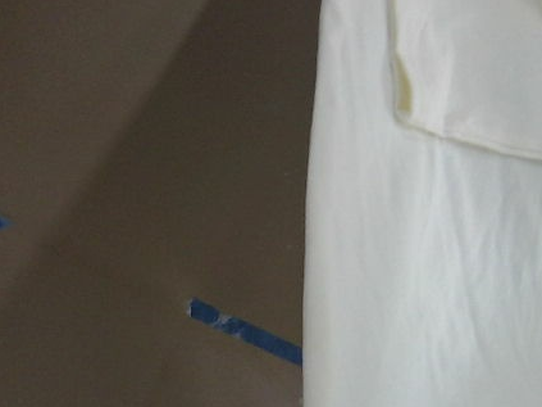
I want to know how far pixel x=291, y=40 is from pixel x=60, y=321.
[A] 4.6 in [B] 7.2 in [C] 17.7 in [D] 11.3 in
[B]
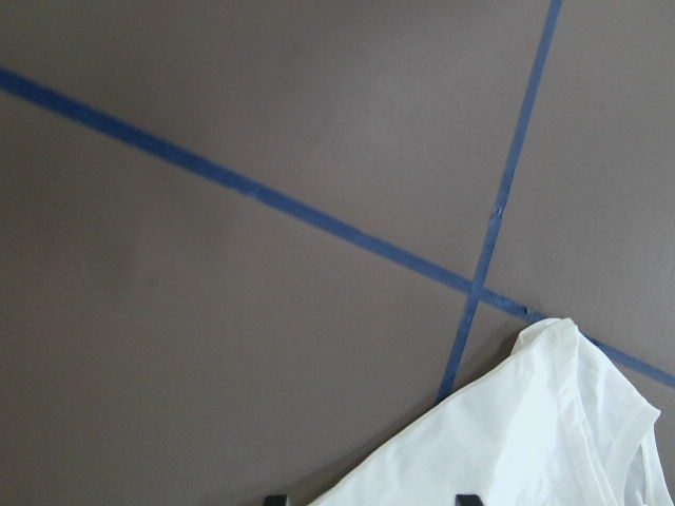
I want to know how far pixel x=118, y=105 is from pixel x=152, y=150.
0.9 in
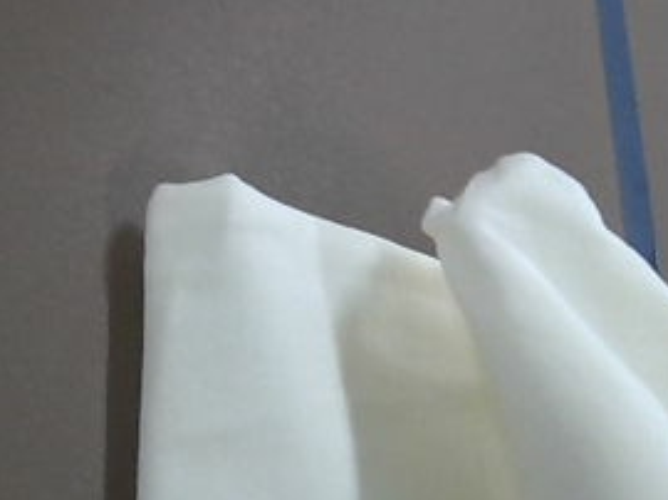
I want to know how far pixel x=461, y=219 is from pixel x=510, y=43.
[A] 2.7 in [B] 4.8 in
[A]
